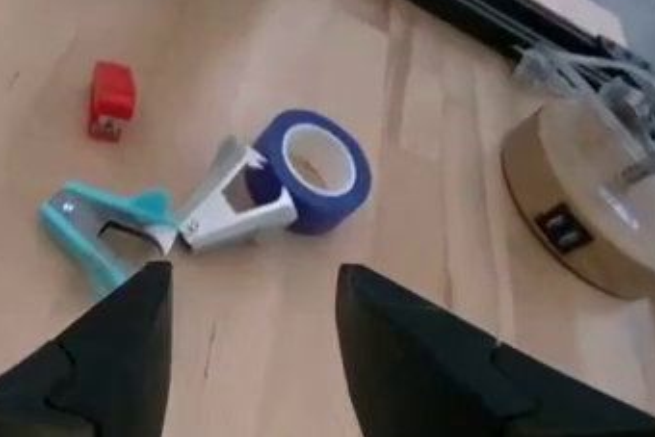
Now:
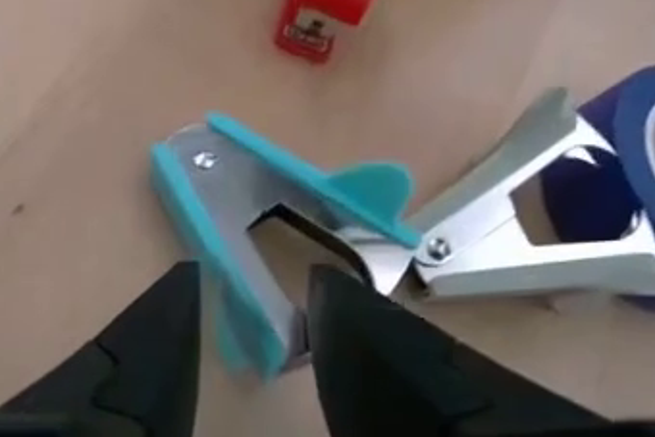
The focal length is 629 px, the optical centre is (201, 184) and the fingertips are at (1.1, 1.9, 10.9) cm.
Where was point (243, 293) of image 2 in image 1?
[108, 269]
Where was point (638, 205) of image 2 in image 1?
[282, 183]
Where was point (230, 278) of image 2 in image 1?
[99, 264]
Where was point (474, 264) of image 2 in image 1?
[210, 229]
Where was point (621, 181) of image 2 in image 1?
[273, 174]
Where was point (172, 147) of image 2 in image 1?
[50, 204]
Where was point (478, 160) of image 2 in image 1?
[202, 179]
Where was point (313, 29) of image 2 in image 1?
[108, 125]
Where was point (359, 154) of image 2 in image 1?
[146, 186]
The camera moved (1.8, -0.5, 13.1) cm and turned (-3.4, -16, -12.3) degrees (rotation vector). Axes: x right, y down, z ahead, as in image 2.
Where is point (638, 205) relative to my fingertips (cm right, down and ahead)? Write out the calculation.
In image 1: (282, 183)
Lens distortion: small
With the camera's turn undone = (282, 183) rotated by (3.4, 16, 12.3) degrees = (474, 183)
Shift in x = 474 − 638 = -164 px
Pixels from centre = 474 − 201 = 273 px
Depth = (focal length × move right − pixels from centre × move ahead) ÷ shift = (629 × 1.8 − 273 × 13.1) ÷ (-164) = (1132.2 − 3576.3) ÷ (-164) = -2444.1 ÷ (-164) = 14.9 cm
Right of the camera = (x − centre x) × depth ÷ focal length = (638 − 201) × 14.9 ÷ 629 = 10.4 cm
Down from the camera = (y − centre y) × depth ÷ focal length = (205 − 184) × 14.9 ÷ 629 = 0.5 cm
Offset = (right, down, depth) − fingertips = (10.4, 0.5, 14.9) − (1.1, 1.9, 10.9) = (9.3, -1.4, 4.0) cm
If I closed now, would that point be between the fingertips? no
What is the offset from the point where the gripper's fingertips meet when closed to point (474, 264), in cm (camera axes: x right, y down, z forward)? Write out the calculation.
In image 1: (210, 229)
Lens distortion: small
With the camera's turn undone = (210, 229) rotated by (3.4, 16, 12.3) degrees = (383, 213)
Shift in x = 383 − 474 = -91 px
Pixels from centre = 383 − 201 = 182 px
Depth = (focal length × move right − pixels from centre × move ahead) ÷ shift = (629 × 1.8 − 182 × 13.1) ÷ (-91) = (1132.2 − 2384.2) ÷ (-91) = -1252 ÷ (-91) = 13.8 cm
Right of the camera = (x − centre x) × depth ÷ focal length = (474 − 201) × 13.8 ÷ 629 = 6.0 cm
Down from the camera = (y − centre y) × depth ÷ focal length = (264 − 184) × 13.8 ÷ 629 = 1.8 cm
Offset = (right, down, depth) − fingertips = (6.0, 1.8, 13.8) − (1.1, 1.9, 10.9) = (4.9, -0.1, 2.9) cm
If I closed now, would that point be between the fingertips? no
